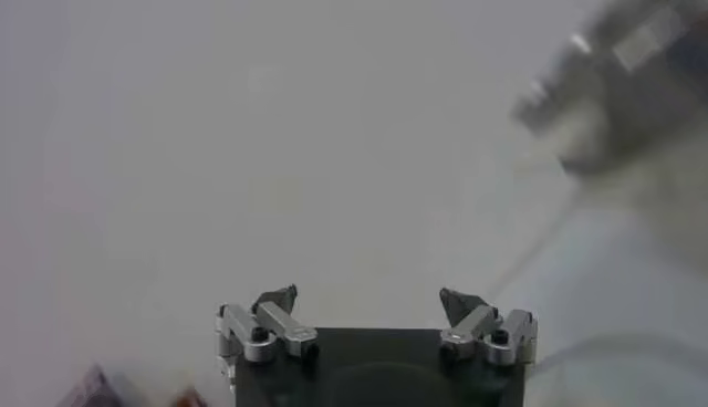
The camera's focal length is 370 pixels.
Input: How far does pixel column 604, row 267 lie from the point of view of this shot? Report lengths in m. Just the number.
Output: 0.428
Input: How far away does pixel column 486, row 58 sit from the point where this was shot? Report lengths in m. Just the number.
Output: 0.636
Input: I want to know how far pixel column 185, row 220 is from the camera. Report lengths in m. Just the number.
Output: 0.681
